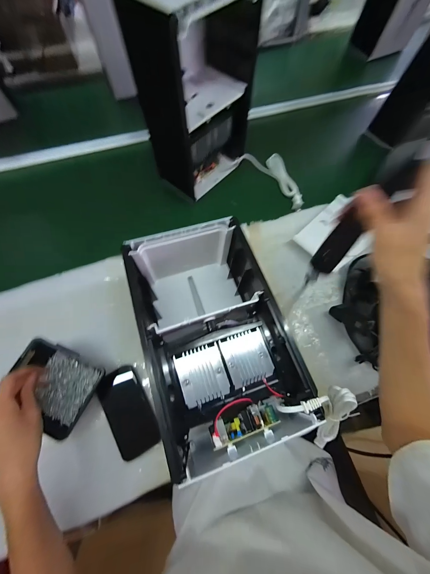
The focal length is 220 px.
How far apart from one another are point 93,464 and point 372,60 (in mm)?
1665

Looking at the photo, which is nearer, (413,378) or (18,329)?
(413,378)

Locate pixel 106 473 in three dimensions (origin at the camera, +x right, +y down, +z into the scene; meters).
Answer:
(-0.188, 0.323, 0.383)

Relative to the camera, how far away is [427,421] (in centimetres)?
30.9

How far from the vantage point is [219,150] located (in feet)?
2.013

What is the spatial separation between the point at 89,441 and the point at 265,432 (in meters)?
0.306

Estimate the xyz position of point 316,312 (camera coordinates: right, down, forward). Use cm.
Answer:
(22.1, 5.6, 47.9)

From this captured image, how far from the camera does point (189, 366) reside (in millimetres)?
331

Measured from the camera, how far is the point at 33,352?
392 millimetres

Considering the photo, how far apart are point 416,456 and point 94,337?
54.0 cm

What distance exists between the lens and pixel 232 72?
0.478m

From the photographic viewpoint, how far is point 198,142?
50.8cm

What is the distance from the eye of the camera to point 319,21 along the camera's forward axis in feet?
3.179

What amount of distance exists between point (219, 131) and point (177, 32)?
0.805 ft

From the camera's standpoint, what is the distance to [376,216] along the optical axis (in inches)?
9.33

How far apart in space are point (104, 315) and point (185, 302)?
0.581 ft

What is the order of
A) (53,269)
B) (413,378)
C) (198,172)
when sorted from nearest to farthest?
(413,378), (198,172), (53,269)

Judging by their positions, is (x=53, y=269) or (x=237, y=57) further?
(x=53, y=269)

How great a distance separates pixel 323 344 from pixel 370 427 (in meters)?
0.230

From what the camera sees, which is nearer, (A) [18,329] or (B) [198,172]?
(A) [18,329]

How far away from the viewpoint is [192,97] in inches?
18.65

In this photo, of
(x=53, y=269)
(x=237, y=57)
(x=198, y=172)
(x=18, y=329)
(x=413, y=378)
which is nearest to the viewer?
(x=413, y=378)

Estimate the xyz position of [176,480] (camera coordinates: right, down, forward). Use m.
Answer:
(-0.044, 0.222, 0.253)
